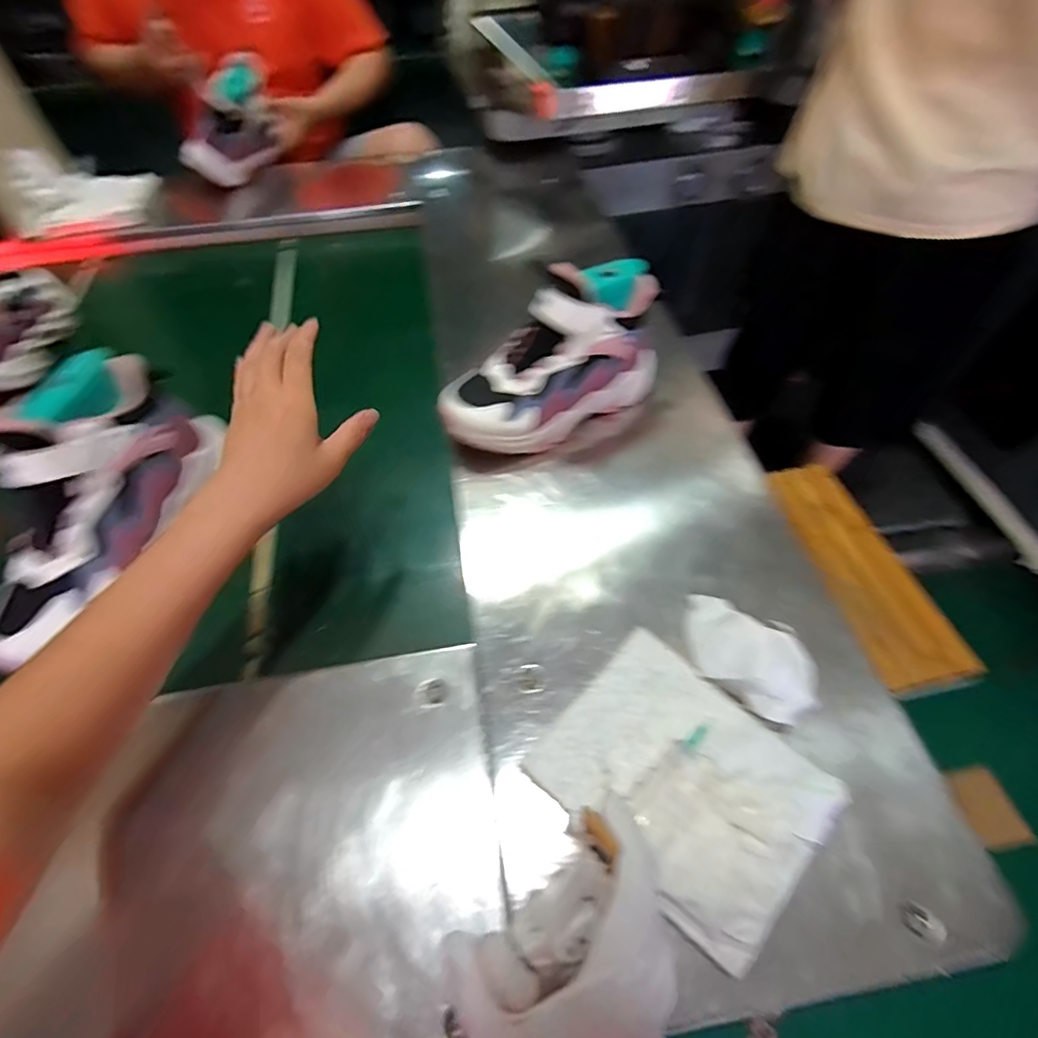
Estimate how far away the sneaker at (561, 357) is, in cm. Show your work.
Edges: (646, 262), (485, 452)
True span across the view ≈ 24.6 cm
Apparent span = √((646 − 485)² + (452 − 262)²) = 249 px
Focal length ≈ 510 px
Distance = focal length × true span ÷ apparent span = 510 × 24.6 ÷ 249 = 50.4 cm
